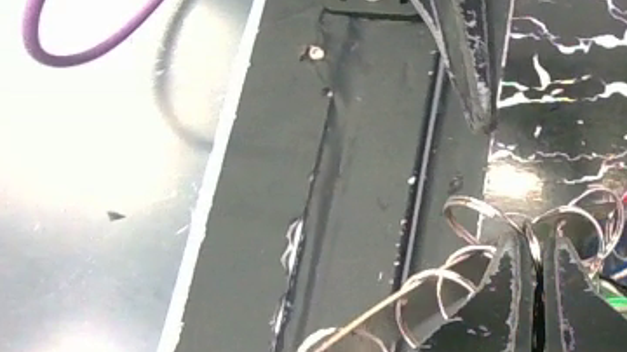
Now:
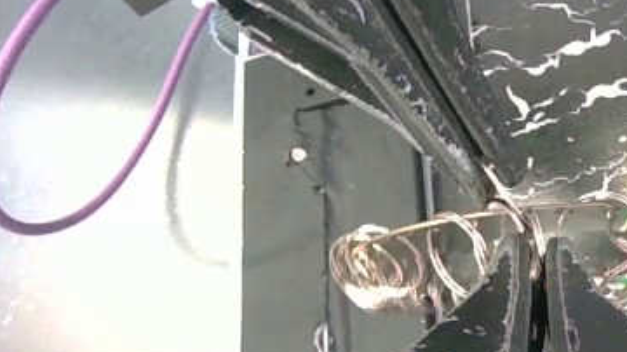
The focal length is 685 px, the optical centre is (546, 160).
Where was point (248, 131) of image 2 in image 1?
[267, 13]
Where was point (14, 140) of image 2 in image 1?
out of view
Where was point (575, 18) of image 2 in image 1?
[615, 13]
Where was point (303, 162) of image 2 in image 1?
[318, 62]
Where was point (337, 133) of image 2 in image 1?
[358, 44]
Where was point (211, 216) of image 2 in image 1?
[207, 84]
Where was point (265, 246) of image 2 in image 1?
[258, 130]
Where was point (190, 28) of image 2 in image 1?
out of view
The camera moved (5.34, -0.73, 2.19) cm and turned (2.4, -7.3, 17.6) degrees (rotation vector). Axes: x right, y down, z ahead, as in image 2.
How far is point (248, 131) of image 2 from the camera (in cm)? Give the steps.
Match in image 1: (267, 13)
Lens distortion: small
Corrected for the turn = (267, 13) rotated by (-2.4, 7.3, -17.6) degrees = (339, 122)
Parallax in x = 339 - 248 = 91 px
Pixels from centre = 339 - 546 = -207 px
Depth = (focal length × move right - pixels from centre × move ahead) / parallax = (685 × 5.34 - (-207) × 2.19) / 91 = (3657.9 - (-453.33)) / 91 = 4111.23 / 91 = 45.2 cm
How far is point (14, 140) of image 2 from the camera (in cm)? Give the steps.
Match in image 1: out of view, so can't triangulate
Depth by eye ≈ 50.9 cm
